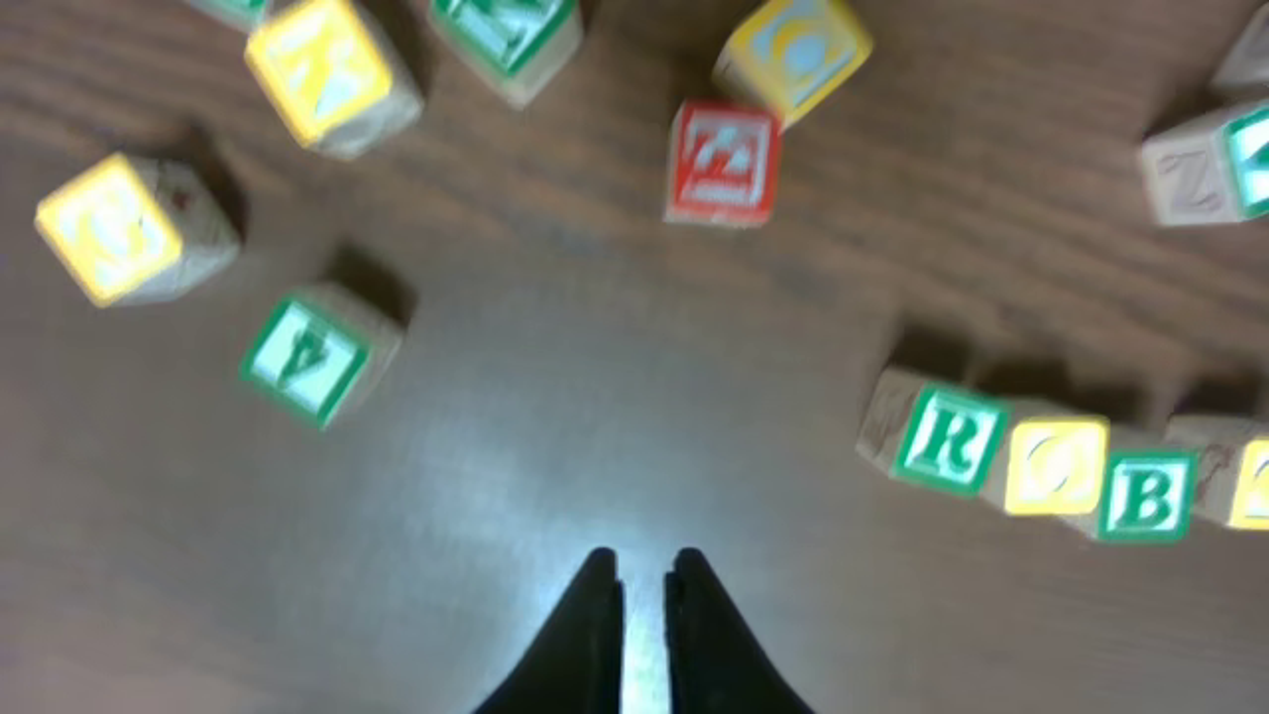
The span of the red-edged block at x=724, y=137 from edge to edge is 3 centimeters.
From where the picture was taken, the red-edged block at x=724, y=137 is about 18 centimeters away.
